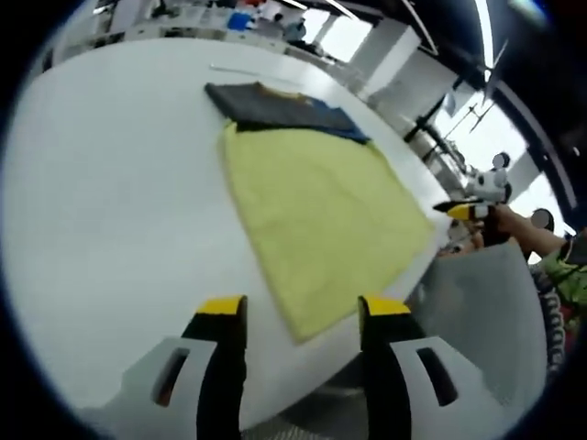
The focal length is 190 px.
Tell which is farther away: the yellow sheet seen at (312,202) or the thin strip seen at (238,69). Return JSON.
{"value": "thin strip"}
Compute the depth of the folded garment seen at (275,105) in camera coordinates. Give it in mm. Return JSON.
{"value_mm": 301}
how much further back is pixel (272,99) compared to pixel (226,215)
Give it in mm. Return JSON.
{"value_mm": 161}
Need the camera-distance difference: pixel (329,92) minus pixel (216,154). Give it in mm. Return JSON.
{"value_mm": 417}
